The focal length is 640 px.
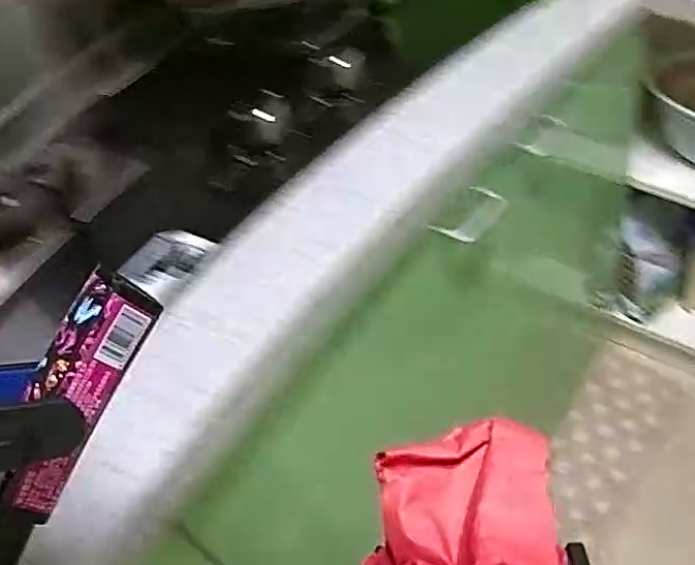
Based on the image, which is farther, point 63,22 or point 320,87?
point 63,22

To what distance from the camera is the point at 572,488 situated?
1043mm

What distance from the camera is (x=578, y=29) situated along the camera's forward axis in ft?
2.03

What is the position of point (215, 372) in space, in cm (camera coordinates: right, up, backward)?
(-7.9, -5.1, -37.0)

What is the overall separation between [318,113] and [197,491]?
346 mm

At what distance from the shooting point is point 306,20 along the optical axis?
735mm

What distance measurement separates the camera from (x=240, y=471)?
15.54 inches

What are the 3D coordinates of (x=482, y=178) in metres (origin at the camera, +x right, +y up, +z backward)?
(0.111, 0.091, -0.528)

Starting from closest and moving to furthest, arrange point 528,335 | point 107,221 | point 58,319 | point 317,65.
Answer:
point 58,319
point 107,221
point 317,65
point 528,335

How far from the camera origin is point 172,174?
0.55m

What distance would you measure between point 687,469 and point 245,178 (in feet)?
3.14

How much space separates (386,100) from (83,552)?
1.421ft

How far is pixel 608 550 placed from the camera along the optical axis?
37.11 inches

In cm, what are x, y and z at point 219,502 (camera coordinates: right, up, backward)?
(-8.5, -13.5, -38.3)

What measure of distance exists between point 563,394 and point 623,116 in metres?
0.50

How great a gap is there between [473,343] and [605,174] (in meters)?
0.37

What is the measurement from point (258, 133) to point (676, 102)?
706 mm

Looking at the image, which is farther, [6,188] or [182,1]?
[182,1]

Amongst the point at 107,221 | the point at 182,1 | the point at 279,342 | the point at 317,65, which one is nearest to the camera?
the point at 279,342

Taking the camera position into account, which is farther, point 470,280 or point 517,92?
point 470,280

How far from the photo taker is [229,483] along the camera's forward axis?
0.39 m

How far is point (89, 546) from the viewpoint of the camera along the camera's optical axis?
306mm

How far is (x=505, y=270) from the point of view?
65.3 centimetres
